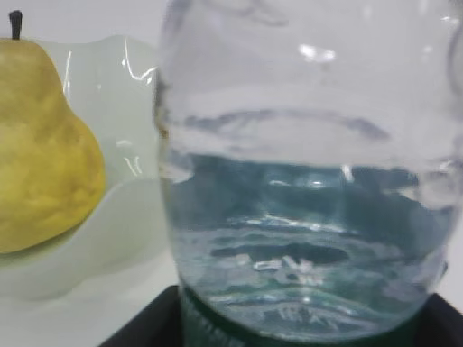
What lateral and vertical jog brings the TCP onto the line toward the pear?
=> 99 millimetres left, 17 millimetres up.
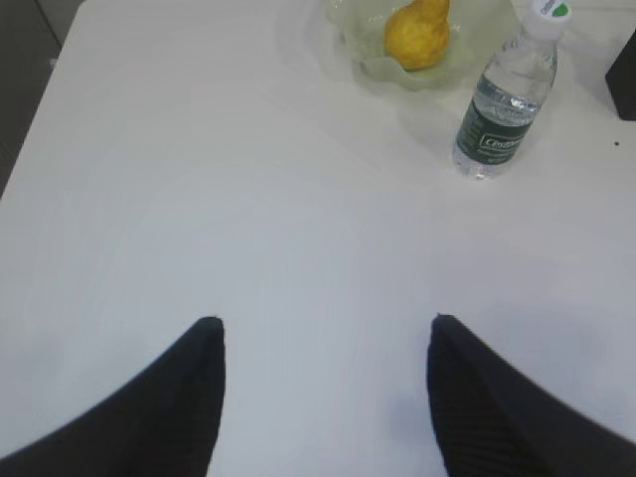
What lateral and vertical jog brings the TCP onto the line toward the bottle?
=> 146 millimetres right, 42 millimetres up.
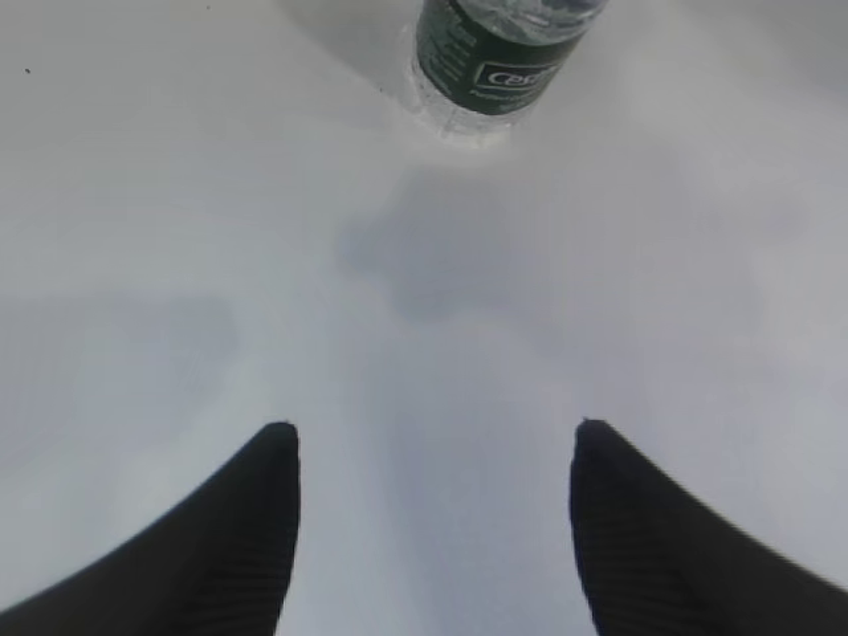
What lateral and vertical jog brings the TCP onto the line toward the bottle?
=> 16 millimetres right, 70 millimetres up.
